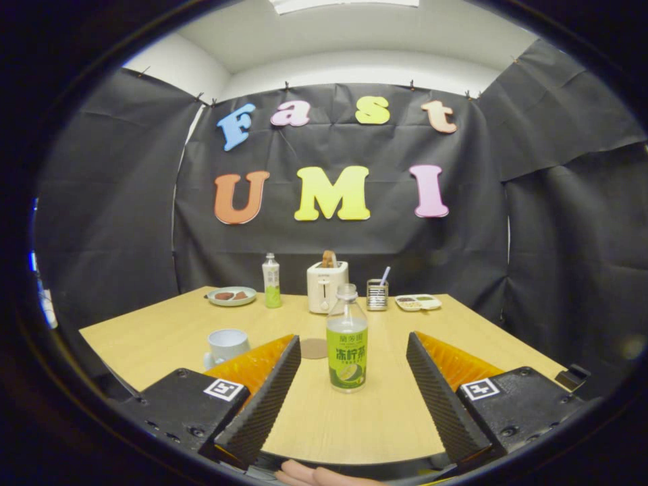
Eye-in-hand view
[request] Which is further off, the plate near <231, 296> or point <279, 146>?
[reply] point <279, 146>
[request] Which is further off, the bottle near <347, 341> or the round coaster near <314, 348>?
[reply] the round coaster
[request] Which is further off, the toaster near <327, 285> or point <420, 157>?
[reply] point <420, 157>
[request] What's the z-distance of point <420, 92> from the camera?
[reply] 928mm
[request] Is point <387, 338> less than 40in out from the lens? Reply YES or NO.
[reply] YES
